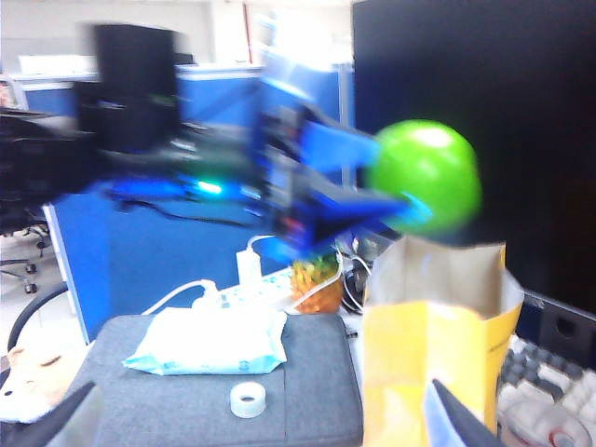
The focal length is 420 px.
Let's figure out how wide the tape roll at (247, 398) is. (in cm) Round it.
The estimated width of the tape roll at (247, 398) is 5 cm.
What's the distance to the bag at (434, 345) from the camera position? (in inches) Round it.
The z-distance from the camera to the bag at (434, 345) is 12 in.
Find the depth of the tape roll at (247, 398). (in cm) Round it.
The tape roll at (247, 398) has a depth from the camera of 57 cm.
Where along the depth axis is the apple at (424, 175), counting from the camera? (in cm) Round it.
The estimated depth of the apple at (424, 175) from the camera is 29 cm.
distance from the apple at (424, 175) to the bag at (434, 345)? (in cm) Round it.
A straight line from the apple at (424, 175) to the bag at (434, 345) would be 12 cm long.
